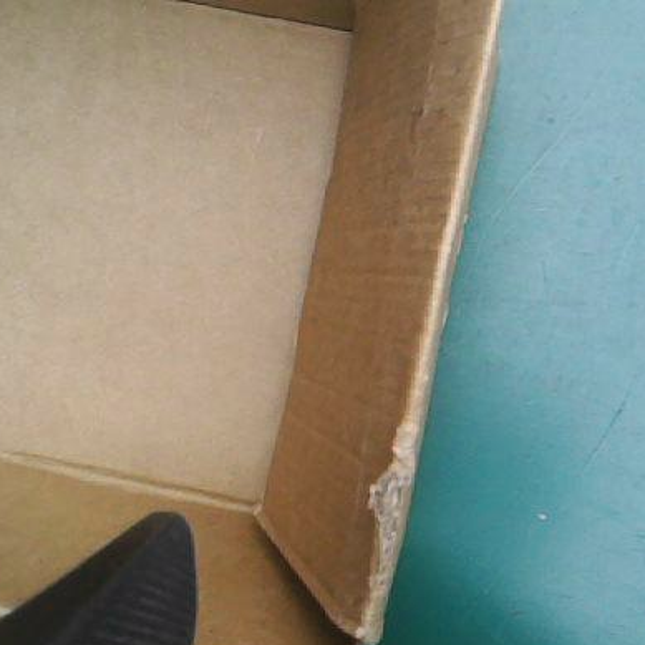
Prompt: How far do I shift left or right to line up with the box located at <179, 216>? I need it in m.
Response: left: 0.088 metres

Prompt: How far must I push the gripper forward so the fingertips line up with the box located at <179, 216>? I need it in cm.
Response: 18.8 centimetres

